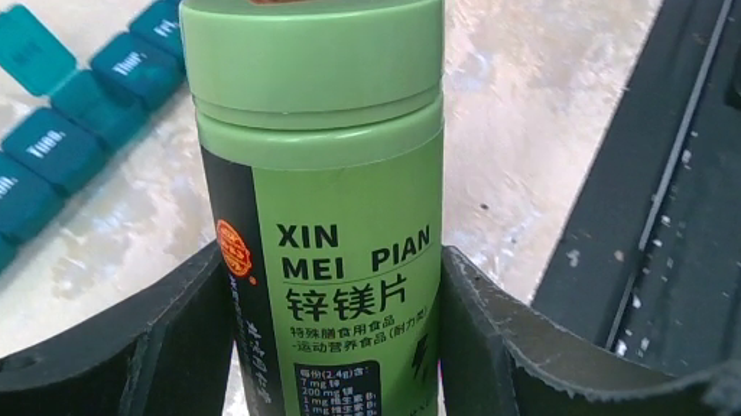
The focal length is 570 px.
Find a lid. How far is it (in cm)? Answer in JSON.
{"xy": [15, 38], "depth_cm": 26.3}
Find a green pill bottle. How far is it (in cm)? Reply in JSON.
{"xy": [317, 74], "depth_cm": 8.7}
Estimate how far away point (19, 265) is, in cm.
25.6
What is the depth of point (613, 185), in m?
0.290
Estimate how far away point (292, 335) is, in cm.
11.0
